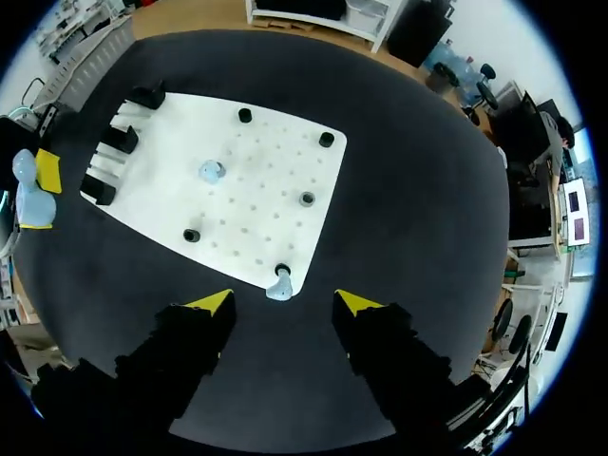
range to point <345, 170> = 18.2 centimeters.
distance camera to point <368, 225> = 17.7 centimeters.
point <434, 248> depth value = 18.1 centimeters.
